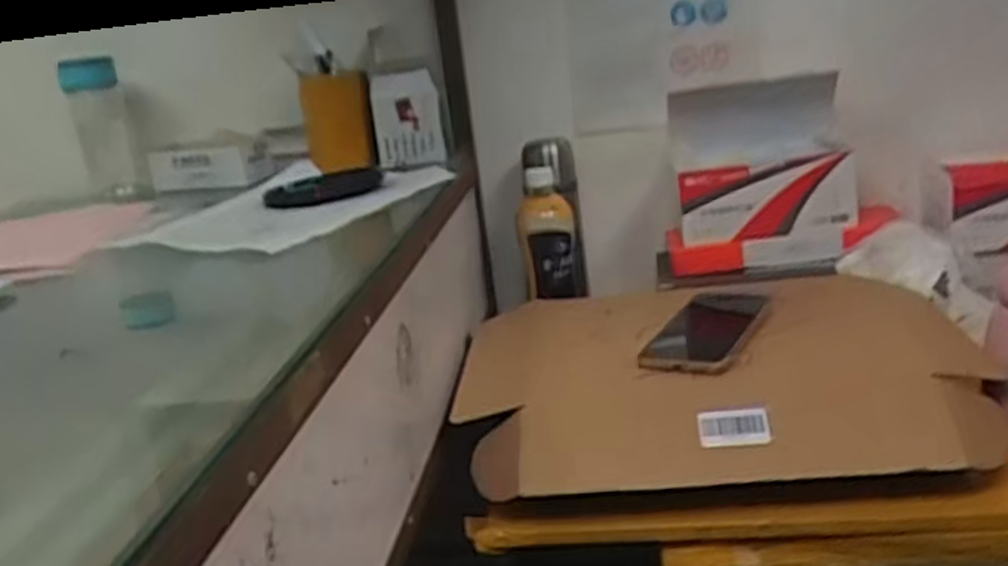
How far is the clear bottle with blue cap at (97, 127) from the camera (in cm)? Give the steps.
Endpoints: (81, 57), (124, 199)
Real size ~ 17.8 cm
Size in pixels = sqrt((124 - 81)**2 + (199 - 57)**2) = 148 px
Focal length ~ 900 px
Distance from the camera = focal length * real size / size in pixels = 900 * 17.8 / 148 = 108.2 cm
